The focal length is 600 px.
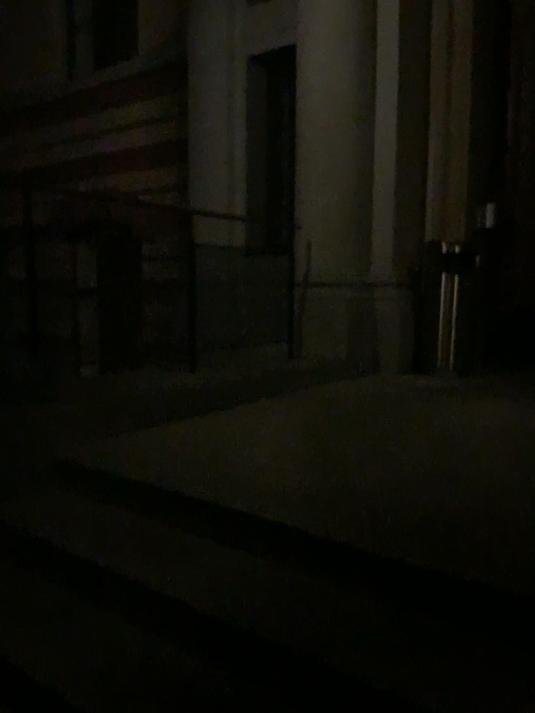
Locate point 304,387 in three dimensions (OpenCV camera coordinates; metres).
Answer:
(0.24, 0.25, 3.89)

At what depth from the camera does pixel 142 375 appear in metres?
3.24

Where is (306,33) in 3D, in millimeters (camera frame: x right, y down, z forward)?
(303, -2378, 4531)

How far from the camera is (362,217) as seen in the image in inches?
191

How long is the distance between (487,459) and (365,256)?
2714 millimetres

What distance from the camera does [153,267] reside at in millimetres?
3508

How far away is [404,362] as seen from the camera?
15.3 feet

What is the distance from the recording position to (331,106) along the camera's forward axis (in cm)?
462

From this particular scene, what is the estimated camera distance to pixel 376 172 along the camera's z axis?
477cm

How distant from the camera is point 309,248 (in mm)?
4719

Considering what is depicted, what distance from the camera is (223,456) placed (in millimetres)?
2459

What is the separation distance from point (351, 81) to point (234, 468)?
3561 millimetres

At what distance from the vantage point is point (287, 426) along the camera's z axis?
2980 mm

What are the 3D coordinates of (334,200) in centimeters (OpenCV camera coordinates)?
(53, -116, 472)

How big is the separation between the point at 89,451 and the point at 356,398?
1.71m
